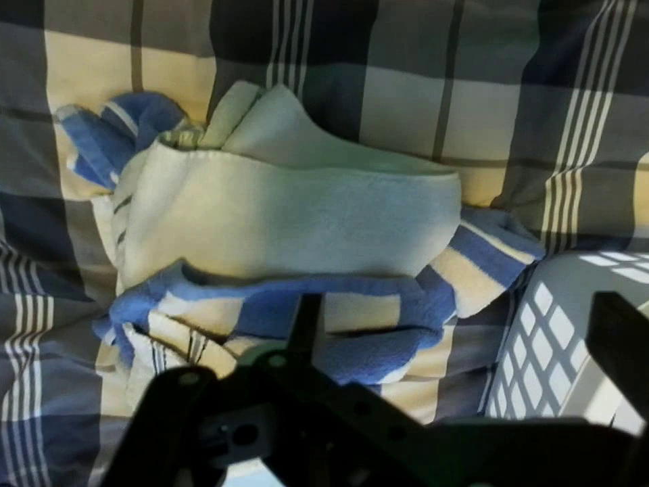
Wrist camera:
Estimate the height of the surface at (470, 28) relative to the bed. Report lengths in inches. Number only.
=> 0.0
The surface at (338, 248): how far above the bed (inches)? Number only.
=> 4.4
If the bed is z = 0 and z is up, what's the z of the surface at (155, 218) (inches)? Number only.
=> 4.8
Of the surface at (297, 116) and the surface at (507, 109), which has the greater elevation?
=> surface at (297, 116)
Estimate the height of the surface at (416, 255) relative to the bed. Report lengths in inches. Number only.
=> 3.8
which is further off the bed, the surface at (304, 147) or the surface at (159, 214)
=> surface at (159, 214)
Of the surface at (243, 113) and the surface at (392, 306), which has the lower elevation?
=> surface at (243, 113)
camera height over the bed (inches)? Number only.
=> 19.5
